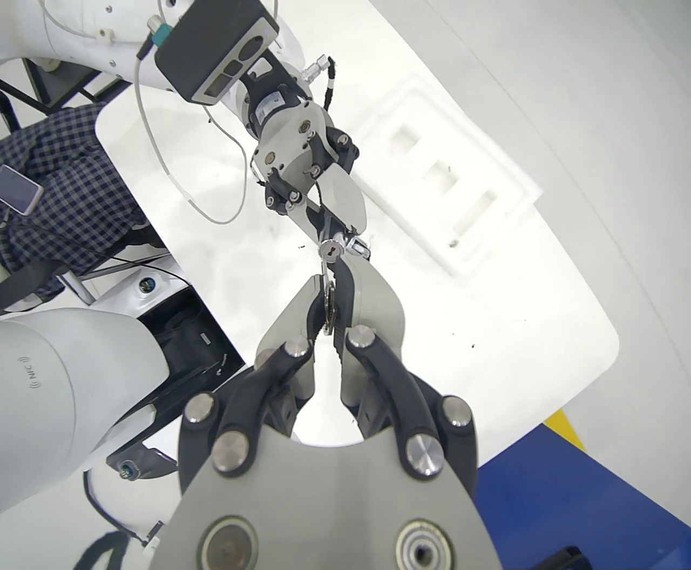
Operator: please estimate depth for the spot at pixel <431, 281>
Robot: 47.3 cm.
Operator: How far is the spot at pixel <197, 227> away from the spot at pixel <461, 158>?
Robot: 49.4 cm.
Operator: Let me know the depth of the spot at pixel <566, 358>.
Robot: 46.2 cm.
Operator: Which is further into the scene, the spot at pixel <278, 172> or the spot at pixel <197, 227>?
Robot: The spot at pixel <197, 227>.
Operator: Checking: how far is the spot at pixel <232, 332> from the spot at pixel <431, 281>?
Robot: 38.2 cm.
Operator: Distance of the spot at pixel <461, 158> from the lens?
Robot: 44.0 cm.
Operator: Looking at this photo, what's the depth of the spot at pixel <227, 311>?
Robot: 48.1 cm.
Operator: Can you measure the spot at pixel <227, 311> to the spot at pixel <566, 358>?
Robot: 64.9 cm.
